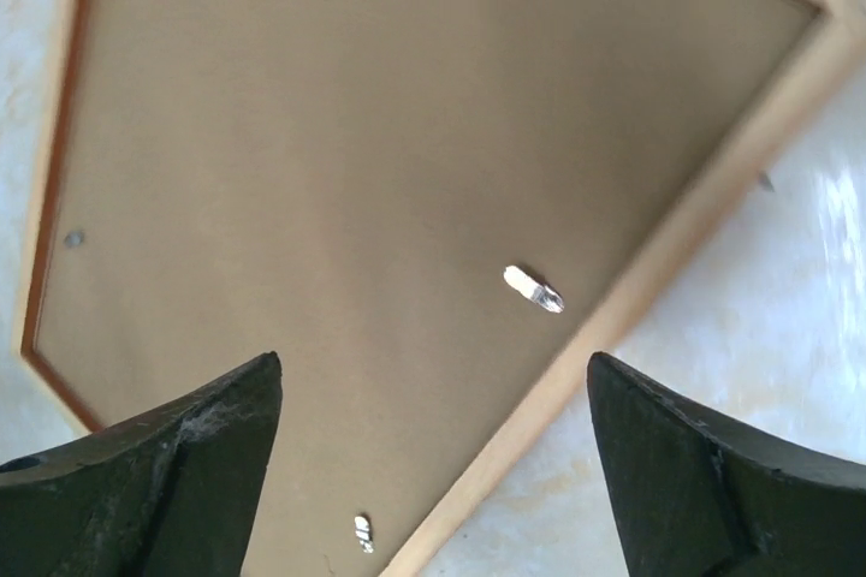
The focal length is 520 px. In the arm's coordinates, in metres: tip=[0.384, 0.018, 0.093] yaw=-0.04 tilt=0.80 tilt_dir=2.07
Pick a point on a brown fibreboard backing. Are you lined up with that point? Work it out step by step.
Brown fibreboard backing: pixel (337, 153)
Where the gripper would land if lowered straight down: (525, 307)
Gap right in the image ≈ -0.093 m
Gap up in the image ≈ 0.064 m
Image right, in the arm's axes = (cos(yaw), sin(yaw)) = (cos(-0.04), sin(-0.04)) = (0.999, -0.040)
Image up, in the arm's axes = (-sin(yaw), cos(yaw)) = (0.040, 0.999)
Move = gap right · image right + gap up · image up = -0.093 · (0.999, -0.040) + 0.064 · (0.040, 0.999) = (-0.090, 0.068) m
Goal = tip + move = (0.384, 0.018) + (-0.090, 0.068) = (0.294, 0.086) m
Length of the move = √((-0.090)² + 0.068²) = 0.113 m
Lined up (within 0.02 m)? 0.113 ≥ 0.02, so no
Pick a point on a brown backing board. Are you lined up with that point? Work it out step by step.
Brown backing board: pixel (78, 331)
Where the gripper would land if lowered straight down: (525, 307)
Gap right in the image ≈ -0.326 m
Gap up in the image ≈ -0.053 m
Image right, in the arm's axes = (cos(yaw), sin(yaw)) = (cos(-0.04), sin(-0.04)) = (0.999, -0.040)
Image up, in the arm's axes = (-sin(yaw), cos(yaw)) = (0.040, 0.999)
Move = gap right · image right + gap up · image up = -0.326 · (0.999, -0.040) + (-0.053) · (0.040, 0.999) = (-0.328, -0.040) m
Goal = tip + move = (0.384, 0.018) + (-0.328, -0.040) = (0.056, -0.022) m
Length of the move = √((-0.328)² + (-0.040)²) = 0.330 m
Lined up (within 0.02 m)? 0.330 ≥ 0.02, so no
